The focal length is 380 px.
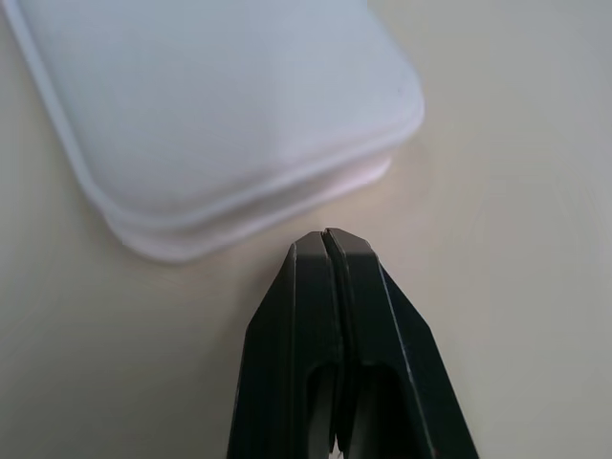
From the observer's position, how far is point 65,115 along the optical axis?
0.081 m

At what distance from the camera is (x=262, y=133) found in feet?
0.277

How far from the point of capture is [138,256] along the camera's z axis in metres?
0.087

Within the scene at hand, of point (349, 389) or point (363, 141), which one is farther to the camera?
point (363, 141)

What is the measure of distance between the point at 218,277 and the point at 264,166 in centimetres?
2.9

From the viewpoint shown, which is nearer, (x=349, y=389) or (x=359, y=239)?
(x=349, y=389)

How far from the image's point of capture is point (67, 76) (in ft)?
0.267

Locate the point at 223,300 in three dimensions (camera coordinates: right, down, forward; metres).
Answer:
(-0.018, 0.017, 0.090)

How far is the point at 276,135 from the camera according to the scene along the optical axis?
3.37 inches

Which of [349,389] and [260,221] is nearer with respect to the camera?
[349,389]

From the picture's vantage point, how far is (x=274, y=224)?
0.096 meters

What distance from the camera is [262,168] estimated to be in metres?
0.084

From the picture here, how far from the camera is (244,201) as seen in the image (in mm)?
84

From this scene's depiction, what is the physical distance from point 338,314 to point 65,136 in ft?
0.228

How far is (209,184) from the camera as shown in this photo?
81 mm

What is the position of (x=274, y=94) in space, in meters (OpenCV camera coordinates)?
(-0.006, -0.031, 0.088)

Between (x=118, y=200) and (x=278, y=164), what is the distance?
0.035 meters

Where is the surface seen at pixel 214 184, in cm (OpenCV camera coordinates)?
(-1.9, -1.0, 8.2)

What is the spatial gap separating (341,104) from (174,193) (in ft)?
0.148
